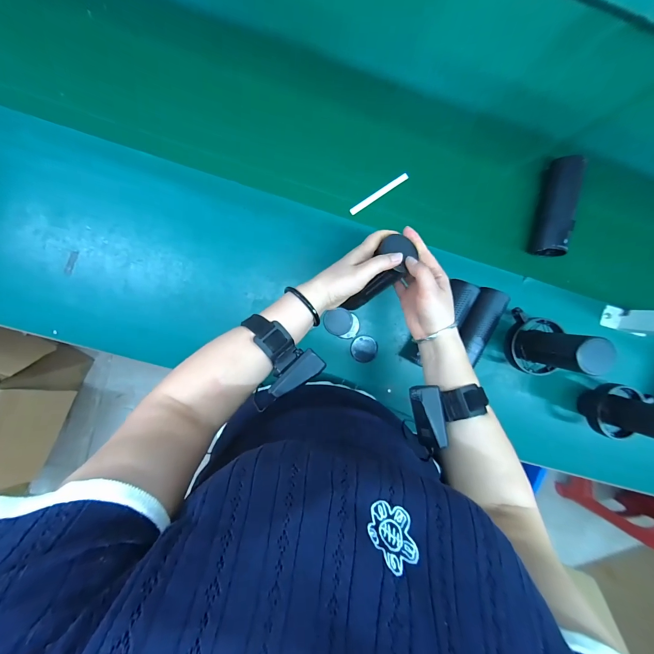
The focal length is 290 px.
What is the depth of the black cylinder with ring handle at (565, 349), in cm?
46.0
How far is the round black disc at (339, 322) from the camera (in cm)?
53.0
